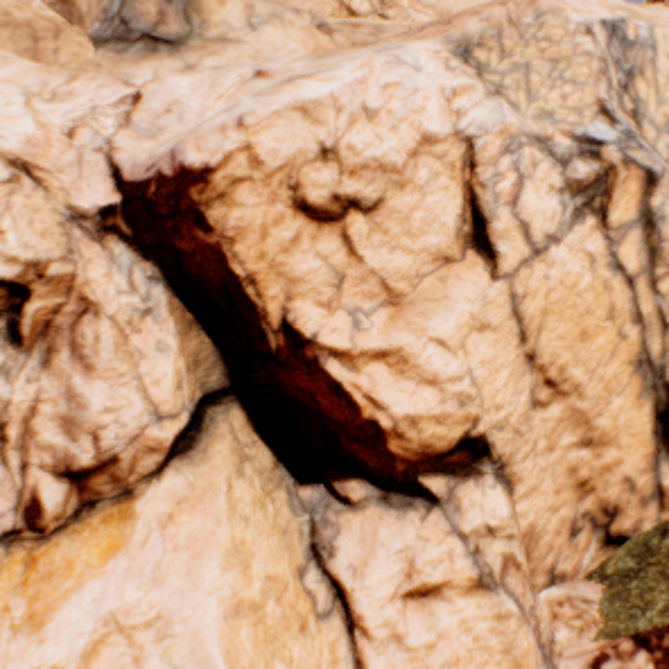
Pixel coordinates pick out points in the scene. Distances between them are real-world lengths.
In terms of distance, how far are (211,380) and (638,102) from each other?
1413cm

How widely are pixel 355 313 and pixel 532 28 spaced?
386 inches

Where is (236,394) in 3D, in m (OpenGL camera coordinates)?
(-2.26, -1.37, -17.38)

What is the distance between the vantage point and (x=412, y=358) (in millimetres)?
15480

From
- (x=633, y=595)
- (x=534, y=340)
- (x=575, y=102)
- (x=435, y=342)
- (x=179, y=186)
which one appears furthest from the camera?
(x=633, y=595)

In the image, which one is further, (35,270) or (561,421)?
(561,421)

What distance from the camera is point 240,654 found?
14.2 m

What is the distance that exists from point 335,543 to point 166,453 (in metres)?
4.49

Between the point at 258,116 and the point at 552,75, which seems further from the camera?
the point at 552,75

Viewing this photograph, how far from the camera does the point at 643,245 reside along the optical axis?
18.1 m

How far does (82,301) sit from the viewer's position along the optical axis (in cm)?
1574

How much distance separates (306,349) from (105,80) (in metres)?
11.3

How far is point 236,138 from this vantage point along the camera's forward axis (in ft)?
47.4

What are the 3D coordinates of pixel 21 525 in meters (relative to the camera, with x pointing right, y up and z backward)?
(-6.30, -3.85, -15.50)

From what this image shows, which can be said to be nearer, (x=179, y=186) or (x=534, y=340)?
(x=179, y=186)

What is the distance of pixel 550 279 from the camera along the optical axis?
16.7m

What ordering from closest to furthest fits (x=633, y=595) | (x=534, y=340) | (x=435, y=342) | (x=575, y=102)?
(x=435, y=342) < (x=534, y=340) < (x=575, y=102) < (x=633, y=595)

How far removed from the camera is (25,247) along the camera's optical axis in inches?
610

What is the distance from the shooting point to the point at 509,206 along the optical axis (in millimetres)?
16566

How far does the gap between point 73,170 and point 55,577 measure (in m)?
9.11

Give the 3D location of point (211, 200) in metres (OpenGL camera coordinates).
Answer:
(-2.42, 2.73, -14.68)

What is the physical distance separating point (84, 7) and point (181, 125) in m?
8.17

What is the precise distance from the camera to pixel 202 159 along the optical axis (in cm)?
1447
